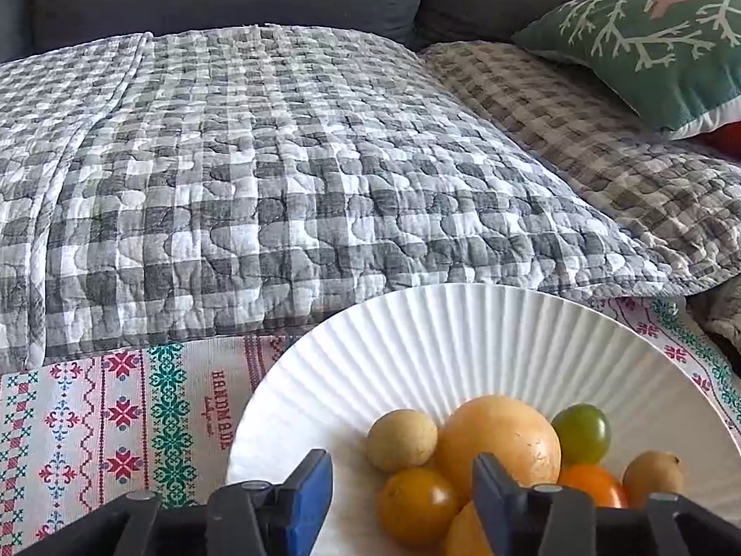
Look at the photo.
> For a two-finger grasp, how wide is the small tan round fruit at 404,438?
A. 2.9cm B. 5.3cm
A
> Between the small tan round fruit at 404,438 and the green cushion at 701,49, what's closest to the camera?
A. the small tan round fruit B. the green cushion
A
